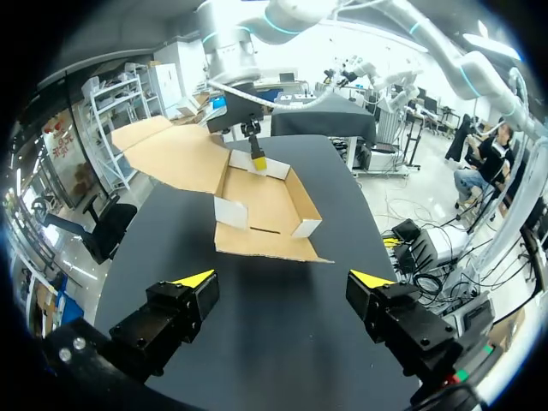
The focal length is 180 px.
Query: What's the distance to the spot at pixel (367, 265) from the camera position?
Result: About 30.3 centimetres
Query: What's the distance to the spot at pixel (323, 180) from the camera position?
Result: About 49.7 centimetres
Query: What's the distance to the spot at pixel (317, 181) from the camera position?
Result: About 49.7 centimetres
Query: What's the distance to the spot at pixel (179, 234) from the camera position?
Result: About 39.7 centimetres
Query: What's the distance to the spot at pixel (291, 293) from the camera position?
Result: About 28.3 centimetres
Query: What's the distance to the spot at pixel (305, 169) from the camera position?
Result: About 54.5 centimetres
